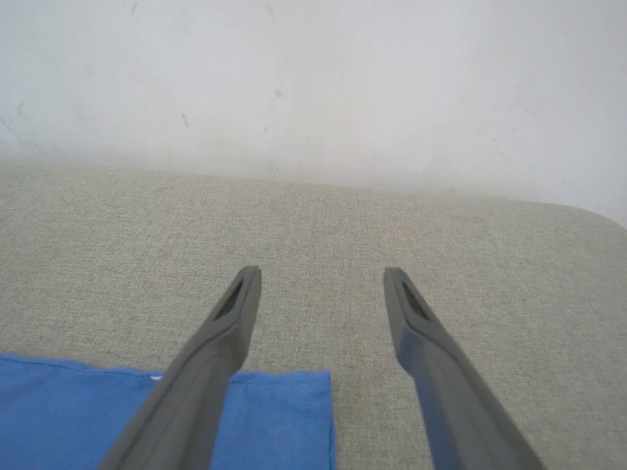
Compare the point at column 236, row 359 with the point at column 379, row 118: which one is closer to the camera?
the point at column 236, row 359

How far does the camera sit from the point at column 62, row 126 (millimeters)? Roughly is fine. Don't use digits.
four hundred forty-nine millimetres

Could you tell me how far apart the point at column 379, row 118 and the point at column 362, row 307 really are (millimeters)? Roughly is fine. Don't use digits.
two hundred eighty millimetres

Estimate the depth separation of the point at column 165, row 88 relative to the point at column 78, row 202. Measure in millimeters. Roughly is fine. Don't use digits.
one hundred seven millimetres

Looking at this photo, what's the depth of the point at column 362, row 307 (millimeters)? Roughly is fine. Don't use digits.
two hundred thirty-two millimetres

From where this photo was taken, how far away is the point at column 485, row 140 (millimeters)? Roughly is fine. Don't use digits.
four hundred thirty-one millimetres

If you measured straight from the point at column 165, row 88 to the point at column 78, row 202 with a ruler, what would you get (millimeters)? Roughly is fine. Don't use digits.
one hundred eighty-nine millimetres

